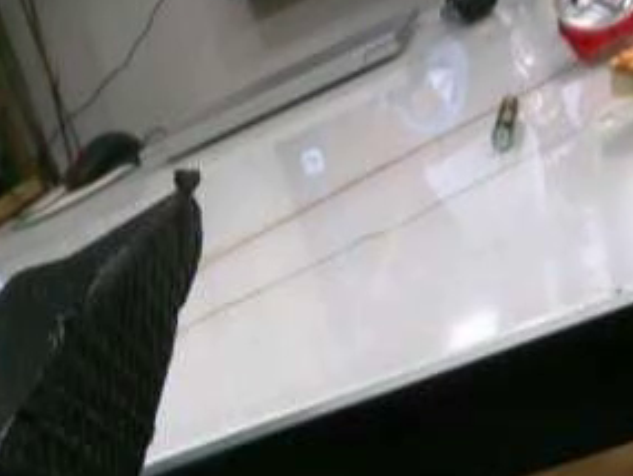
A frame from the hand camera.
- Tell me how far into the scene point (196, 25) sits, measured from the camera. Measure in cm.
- 271.7 cm
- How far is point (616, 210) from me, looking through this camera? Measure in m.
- 0.248 m
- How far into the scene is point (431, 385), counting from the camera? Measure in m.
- 0.228 m
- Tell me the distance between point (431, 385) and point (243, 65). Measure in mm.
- 2539 mm
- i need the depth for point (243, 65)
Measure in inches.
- 106.2 in
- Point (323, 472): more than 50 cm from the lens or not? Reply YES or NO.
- NO
